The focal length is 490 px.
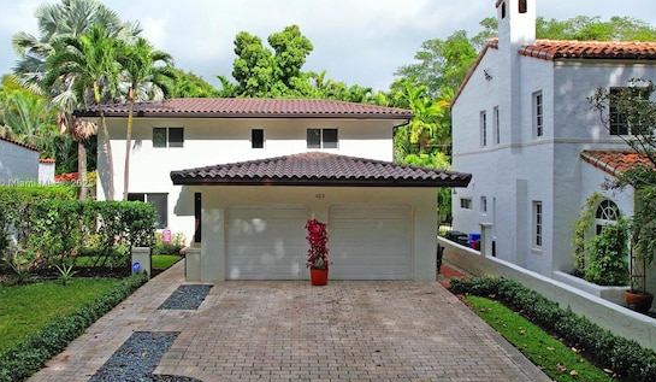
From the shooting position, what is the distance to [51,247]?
13709 mm

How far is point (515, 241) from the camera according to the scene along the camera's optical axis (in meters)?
15.8

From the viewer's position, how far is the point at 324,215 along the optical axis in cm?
1326

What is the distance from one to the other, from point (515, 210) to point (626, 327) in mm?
8029

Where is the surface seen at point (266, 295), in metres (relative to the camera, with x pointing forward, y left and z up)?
(11.57, 1.46, -2.49)

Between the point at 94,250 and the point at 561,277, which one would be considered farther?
the point at 94,250

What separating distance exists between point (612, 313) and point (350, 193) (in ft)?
22.3

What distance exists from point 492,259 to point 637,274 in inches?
141

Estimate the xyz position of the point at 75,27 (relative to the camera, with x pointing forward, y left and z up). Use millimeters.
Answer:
(25426, 13325, 8628)

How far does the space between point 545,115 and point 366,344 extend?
9.64 m

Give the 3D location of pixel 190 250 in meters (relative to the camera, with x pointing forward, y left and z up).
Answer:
(13.09, 3.70, -1.59)

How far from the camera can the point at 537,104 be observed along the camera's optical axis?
15.1m

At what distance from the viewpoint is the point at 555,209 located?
45.3 ft

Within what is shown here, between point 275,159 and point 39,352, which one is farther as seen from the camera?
point 275,159

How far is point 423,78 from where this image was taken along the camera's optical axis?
49130 mm

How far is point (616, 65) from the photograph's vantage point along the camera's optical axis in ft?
44.9

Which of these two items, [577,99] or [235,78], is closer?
[577,99]

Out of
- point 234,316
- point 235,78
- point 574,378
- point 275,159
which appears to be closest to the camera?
point 574,378

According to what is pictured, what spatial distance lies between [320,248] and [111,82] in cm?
1151

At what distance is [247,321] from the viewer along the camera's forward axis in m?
9.47

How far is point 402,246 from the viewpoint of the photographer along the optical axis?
13465 millimetres

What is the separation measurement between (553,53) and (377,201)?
6.35 meters

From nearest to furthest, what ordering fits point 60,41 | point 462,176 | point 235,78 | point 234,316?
1. point 234,316
2. point 462,176
3. point 60,41
4. point 235,78
